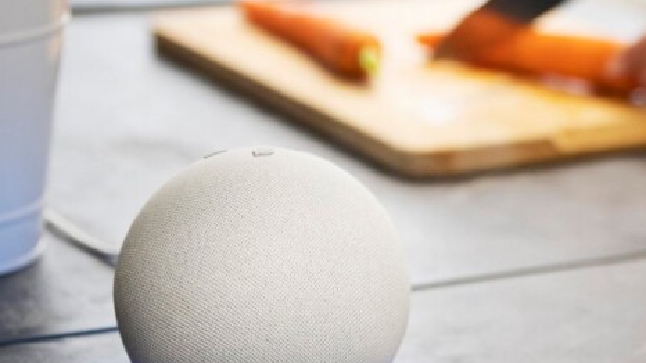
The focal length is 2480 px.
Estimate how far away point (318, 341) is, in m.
1.125
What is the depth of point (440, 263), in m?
1.382
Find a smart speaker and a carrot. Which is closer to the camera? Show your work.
Smart speaker: at (262, 293), depth ≈ 111.9 cm
Carrot: at (553, 58), depth ≈ 173.2 cm
Comparison: 111.9 < 173.2
Closer: smart speaker
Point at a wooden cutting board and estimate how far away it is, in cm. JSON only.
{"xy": [413, 90], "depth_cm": 167.9}
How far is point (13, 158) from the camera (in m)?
1.307
